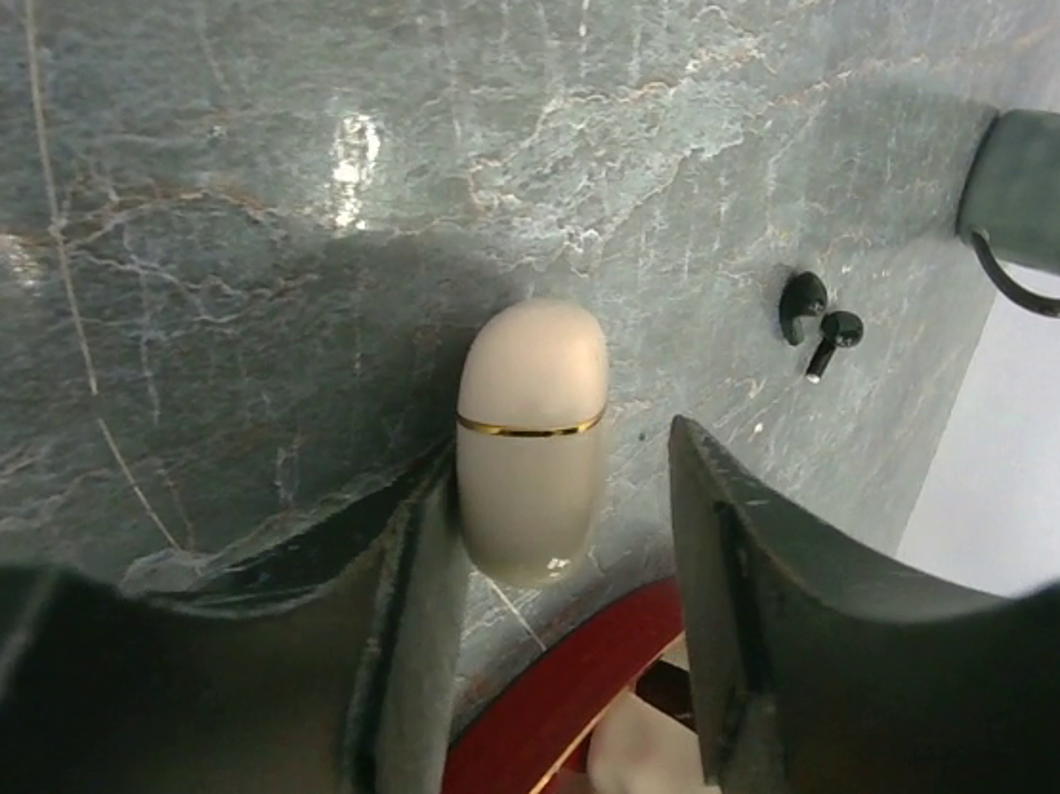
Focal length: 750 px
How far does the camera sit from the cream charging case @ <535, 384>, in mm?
It's about 118 mm away.

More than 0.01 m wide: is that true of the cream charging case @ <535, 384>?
Yes.

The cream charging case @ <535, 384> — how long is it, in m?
It's 0.049 m long.

